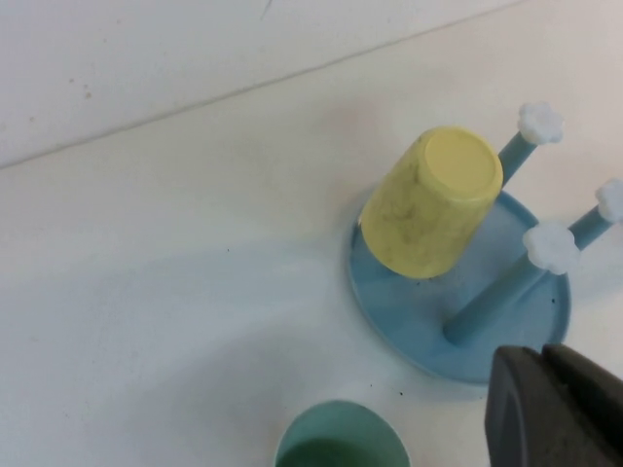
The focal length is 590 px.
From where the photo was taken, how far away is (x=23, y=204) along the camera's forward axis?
1.539ft

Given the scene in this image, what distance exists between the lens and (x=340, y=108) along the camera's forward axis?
0.568 m

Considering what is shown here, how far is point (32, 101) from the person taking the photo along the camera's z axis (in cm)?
43.8

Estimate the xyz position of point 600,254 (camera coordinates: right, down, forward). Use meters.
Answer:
(0.264, 0.012, 0.535)

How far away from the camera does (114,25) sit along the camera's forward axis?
41.5 cm

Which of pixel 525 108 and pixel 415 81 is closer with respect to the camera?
pixel 525 108

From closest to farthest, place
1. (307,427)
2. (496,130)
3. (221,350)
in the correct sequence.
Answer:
(307,427) < (221,350) < (496,130)

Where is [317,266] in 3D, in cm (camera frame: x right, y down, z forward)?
(0.8, 2.0, 48.2)

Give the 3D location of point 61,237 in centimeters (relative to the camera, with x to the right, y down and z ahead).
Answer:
(-19.2, -0.3, 46.1)

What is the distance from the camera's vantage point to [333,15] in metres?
0.536

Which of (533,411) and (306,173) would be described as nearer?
(533,411)

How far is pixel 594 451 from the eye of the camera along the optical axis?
7.5 cm

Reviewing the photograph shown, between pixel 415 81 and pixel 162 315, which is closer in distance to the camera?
pixel 162 315

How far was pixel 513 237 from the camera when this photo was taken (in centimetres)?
52.3

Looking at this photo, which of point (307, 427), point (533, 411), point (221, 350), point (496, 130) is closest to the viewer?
point (533, 411)

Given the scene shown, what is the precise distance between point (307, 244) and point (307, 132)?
0.119 meters

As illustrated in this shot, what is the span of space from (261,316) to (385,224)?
134 millimetres

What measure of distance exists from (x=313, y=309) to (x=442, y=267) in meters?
0.116

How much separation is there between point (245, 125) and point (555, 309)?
314mm

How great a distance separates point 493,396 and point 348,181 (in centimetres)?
42.3

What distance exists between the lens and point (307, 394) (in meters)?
0.430

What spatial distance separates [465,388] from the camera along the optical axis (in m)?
0.450

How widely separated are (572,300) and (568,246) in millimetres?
193
